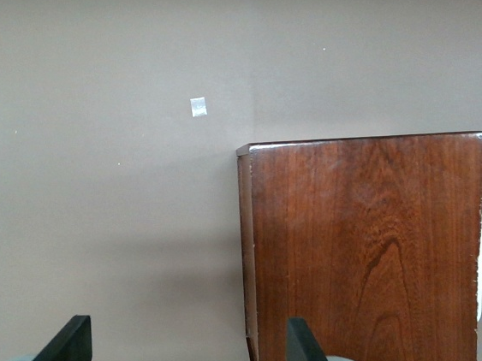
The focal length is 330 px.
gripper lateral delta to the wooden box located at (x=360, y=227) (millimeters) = right by 176
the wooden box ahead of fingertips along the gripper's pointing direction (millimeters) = 204
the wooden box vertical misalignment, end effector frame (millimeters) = up by 13
